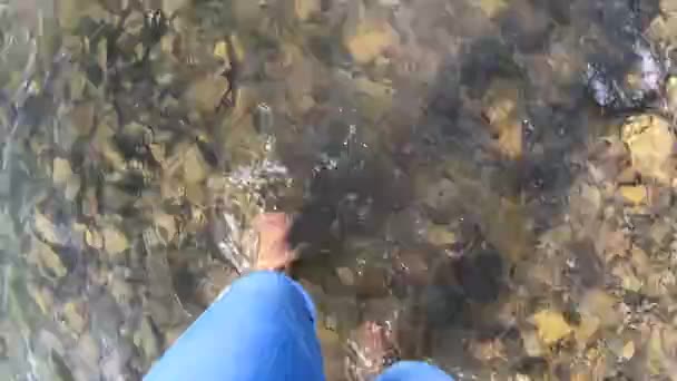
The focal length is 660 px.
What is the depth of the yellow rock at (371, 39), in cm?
93.8
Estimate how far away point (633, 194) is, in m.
0.887
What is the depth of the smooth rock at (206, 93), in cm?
96.9
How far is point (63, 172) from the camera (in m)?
1.012
